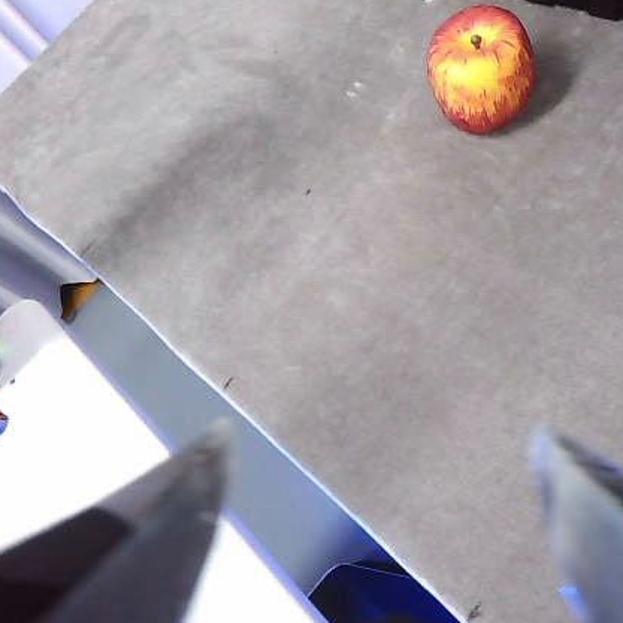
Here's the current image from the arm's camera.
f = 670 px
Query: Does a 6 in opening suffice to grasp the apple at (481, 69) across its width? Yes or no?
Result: Yes.
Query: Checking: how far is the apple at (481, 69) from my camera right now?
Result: Approximately 41.7 cm.
